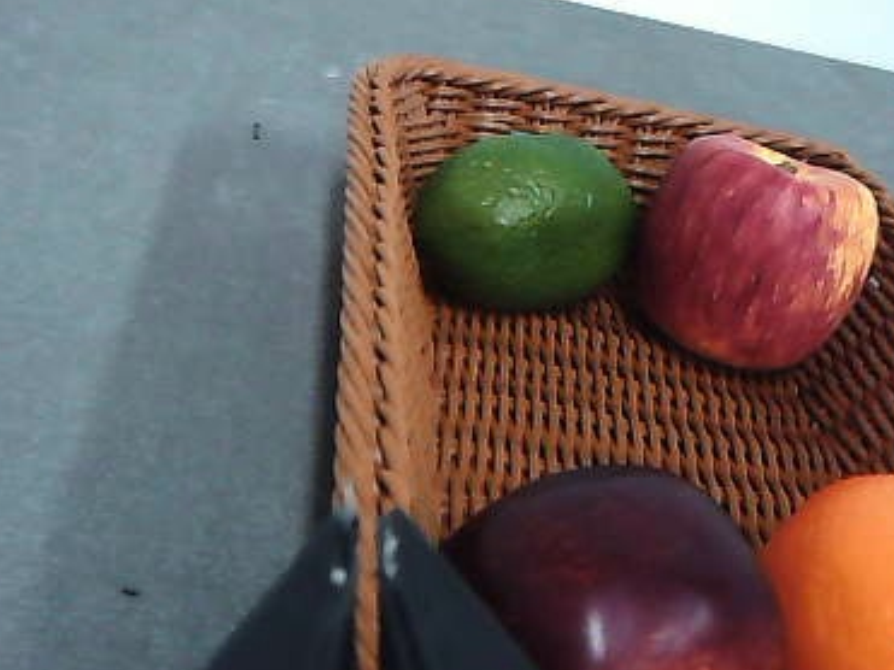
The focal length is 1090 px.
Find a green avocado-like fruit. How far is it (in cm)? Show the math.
Pixel: (521, 220)
Opposite edges: (526, 133), (526, 312)
Span in the image = 312 - 133 = 179 px
True span ≈ 5.7 cm
Distance = focal length · true span / span in the image = 1090 · 5.7 / 179 = 34.7 cm
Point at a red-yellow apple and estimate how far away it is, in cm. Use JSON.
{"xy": [760, 251], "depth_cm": 33.2}
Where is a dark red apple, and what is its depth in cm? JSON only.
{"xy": [625, 613], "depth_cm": 19.2}
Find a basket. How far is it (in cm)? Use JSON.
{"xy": [381, 360], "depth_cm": 24.4}
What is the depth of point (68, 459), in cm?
28.6
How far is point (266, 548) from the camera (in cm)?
27.5
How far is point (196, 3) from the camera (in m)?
0.575
